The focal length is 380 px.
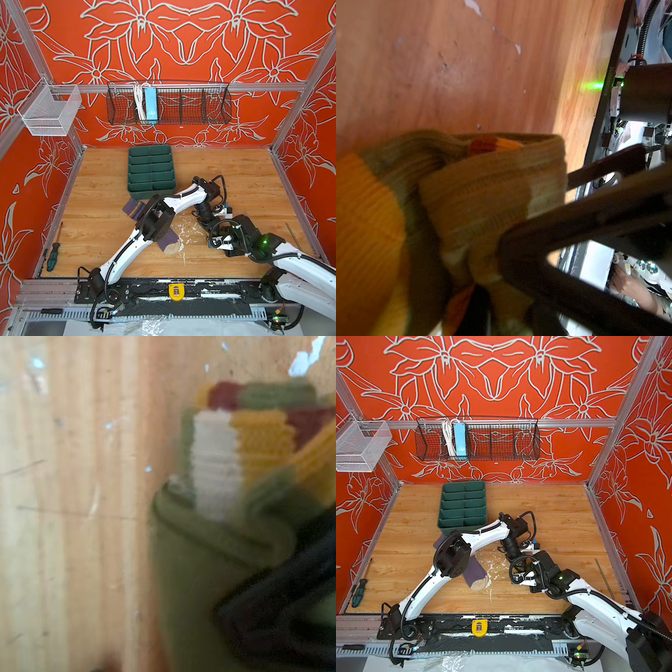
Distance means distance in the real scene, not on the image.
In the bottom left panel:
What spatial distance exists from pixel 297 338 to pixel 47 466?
0.078 metres

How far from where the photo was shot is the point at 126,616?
0.360 feet

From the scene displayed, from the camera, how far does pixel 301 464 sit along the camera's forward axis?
0.200ft

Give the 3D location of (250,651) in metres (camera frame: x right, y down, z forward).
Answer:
(0.018, 0.028, 0.080)

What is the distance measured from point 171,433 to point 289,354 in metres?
0.043

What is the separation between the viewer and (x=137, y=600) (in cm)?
11.0

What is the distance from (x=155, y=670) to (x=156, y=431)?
64mm

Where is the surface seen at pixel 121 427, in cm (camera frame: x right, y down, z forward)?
(-1.1, -1.8, 9.9)

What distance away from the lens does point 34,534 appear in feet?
0.323

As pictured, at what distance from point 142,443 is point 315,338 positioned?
0.204 feet

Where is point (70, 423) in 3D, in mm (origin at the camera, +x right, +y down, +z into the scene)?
(-22, -18, 96)

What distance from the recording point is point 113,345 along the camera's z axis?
94mm

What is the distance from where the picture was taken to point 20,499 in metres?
0.096

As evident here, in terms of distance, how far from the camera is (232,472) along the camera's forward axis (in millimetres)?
69

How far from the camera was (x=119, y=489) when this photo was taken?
10.2 centimetres

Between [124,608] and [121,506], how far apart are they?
2.6 cm

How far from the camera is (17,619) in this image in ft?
0.333
